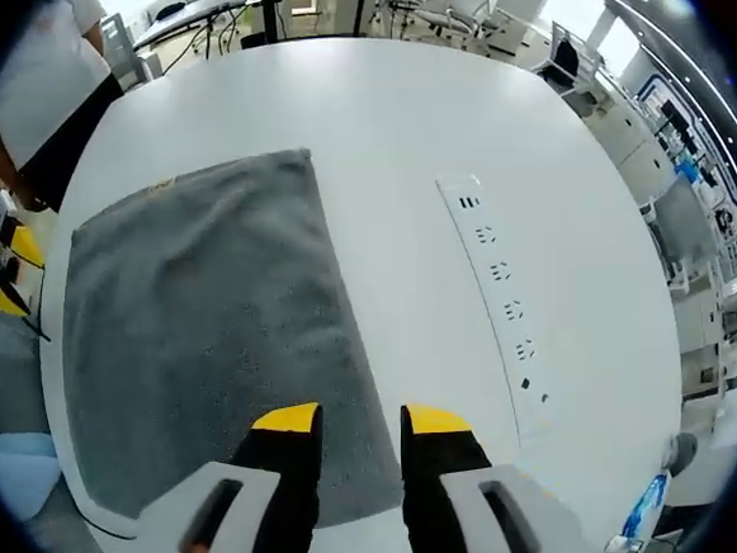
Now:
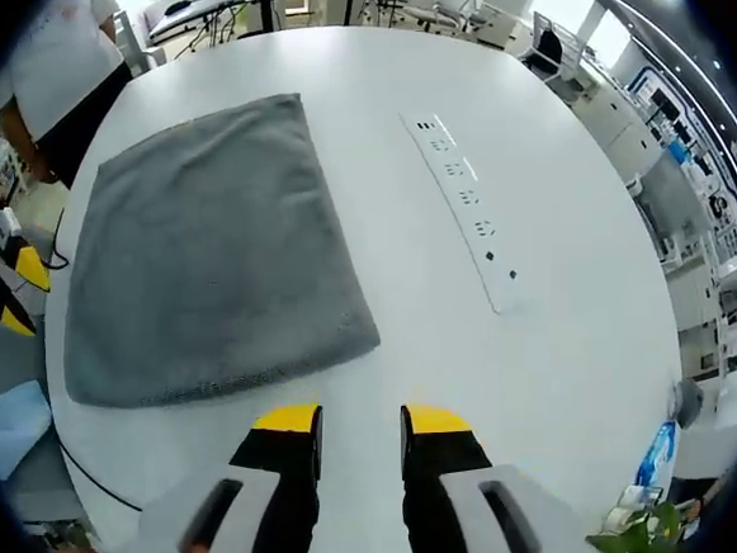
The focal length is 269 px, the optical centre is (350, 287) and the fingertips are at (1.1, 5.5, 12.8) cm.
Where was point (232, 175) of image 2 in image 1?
[226, 286]
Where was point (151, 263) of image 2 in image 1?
[143, 389]
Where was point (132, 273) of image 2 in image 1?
[125, 397]
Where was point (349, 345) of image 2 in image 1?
[371, 504]
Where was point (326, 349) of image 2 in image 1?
[345, 504]
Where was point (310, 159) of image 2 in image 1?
[330, 272]
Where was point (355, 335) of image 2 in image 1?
[378, 489]
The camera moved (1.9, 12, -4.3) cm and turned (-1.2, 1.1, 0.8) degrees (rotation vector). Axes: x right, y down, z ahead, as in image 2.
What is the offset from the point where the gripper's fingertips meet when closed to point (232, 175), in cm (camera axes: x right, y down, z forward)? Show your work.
In image 1: (226, 286)
Lens distortion: too large to triangulate
Depth ~ 25.4 cm
Right of the camera ~ -12.8 cm
Down from the camera ~ -12.2 cm
Offset = (right, down, depth) - fingertips = (-12.8, -12.2, 25.4) - (1.1, 5.5, 12.8) = (-13.9, -17.7, 12.6) cm
Is that point where the fingertips would close? no
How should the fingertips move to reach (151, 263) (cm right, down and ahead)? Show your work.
In image 1: (143, 389)
Lens distortion: too large to triangulate
Depth ~ 21.7 cm
Right of the camera ~ -20.1 cm
Down from the camera ~ -2.5 cm
Offset = (right, down, depth) - fingertips = (-20.1, -2.5, 21.7) - (1.1, 5.5, 12.8) = (-21.2, -8.0, 8.9) cm
Is that point where the fingertips would close? no
